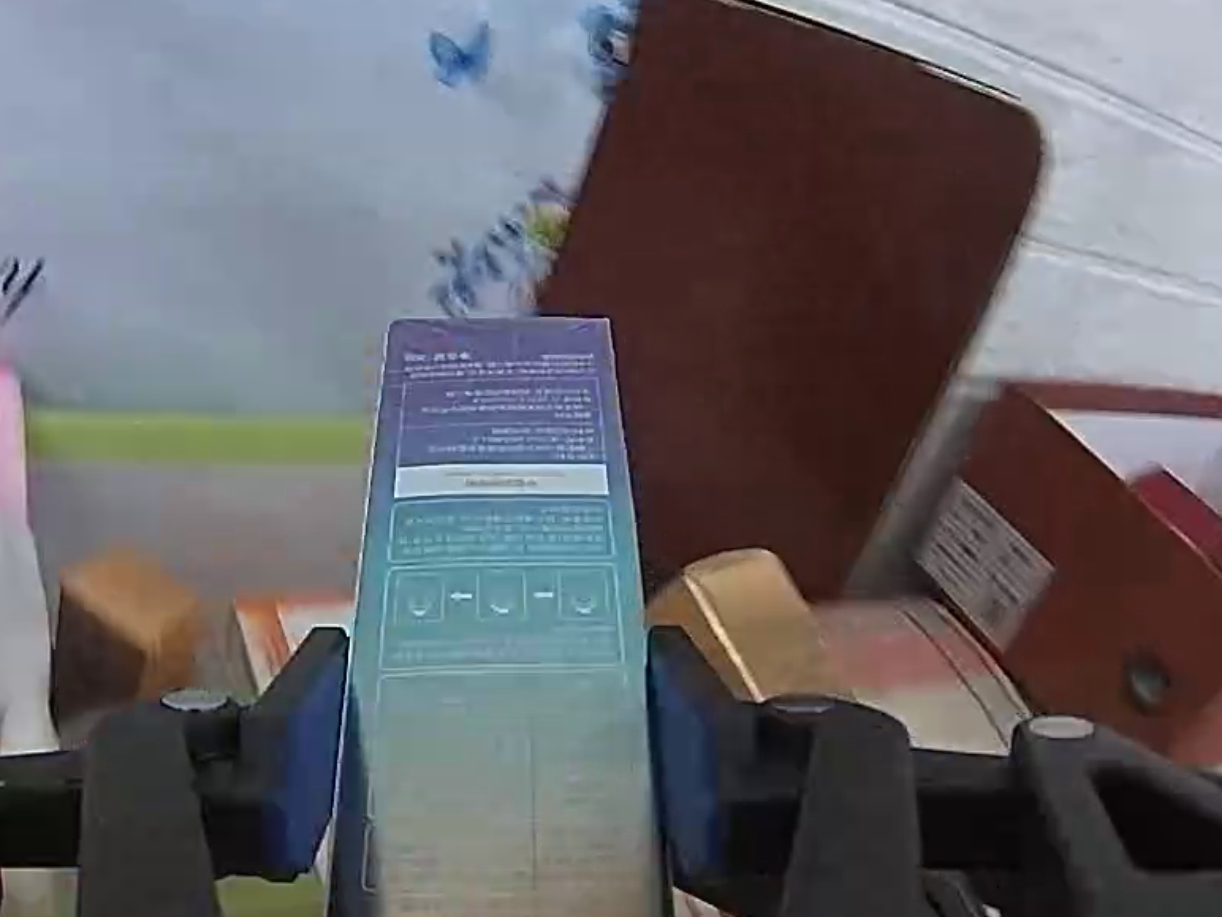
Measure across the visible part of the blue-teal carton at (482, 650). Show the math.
Actual size ≈ 3.5 cm
Edges: (352, 650), (646, 650)
Size in pixels = 646 − 352 = 294 px
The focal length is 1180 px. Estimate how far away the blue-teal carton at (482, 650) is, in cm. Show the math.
Depth = focal length × actual size ÷ size in pixels = 1180 × 3.5 ÷ 294 = 14.0 cm
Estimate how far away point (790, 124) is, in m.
0.375
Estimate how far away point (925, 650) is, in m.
0.493
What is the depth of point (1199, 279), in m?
0.559
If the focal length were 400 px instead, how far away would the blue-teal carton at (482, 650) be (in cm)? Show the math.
Depth = focal length × actual size ÷ size in pixels = 400 × 3.5 ÷ 294 = 4.8 cm
